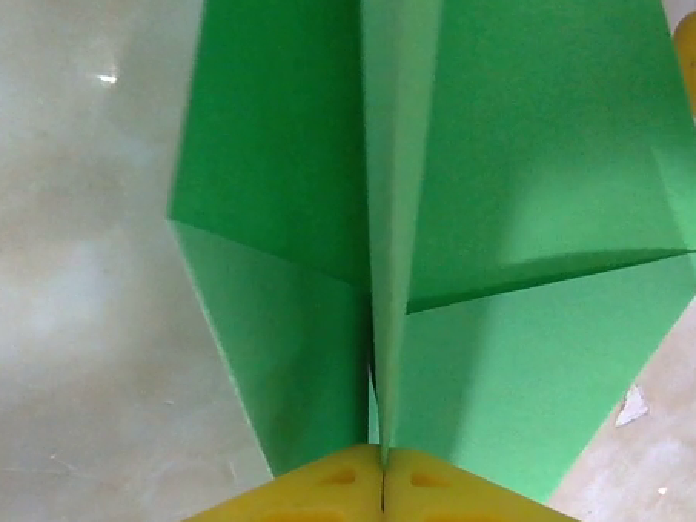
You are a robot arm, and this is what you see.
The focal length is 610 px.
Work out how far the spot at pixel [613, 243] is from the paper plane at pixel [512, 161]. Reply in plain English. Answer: I get 0.021m.
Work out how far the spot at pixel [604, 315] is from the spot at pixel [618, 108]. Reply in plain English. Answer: I get 0.033m.
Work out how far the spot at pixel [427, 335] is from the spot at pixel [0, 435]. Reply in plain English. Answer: I get 0.067m.
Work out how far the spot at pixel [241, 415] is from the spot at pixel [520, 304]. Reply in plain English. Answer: I get 0.055m.
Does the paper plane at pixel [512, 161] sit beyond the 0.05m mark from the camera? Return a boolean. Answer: True
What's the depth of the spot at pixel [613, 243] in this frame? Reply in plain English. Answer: I'd say 0.092m.
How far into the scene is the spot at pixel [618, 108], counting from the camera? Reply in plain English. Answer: The depth is 0.087m.
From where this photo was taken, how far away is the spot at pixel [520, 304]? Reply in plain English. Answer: The spot at pixel [520, 304] sits about 0.094m away.
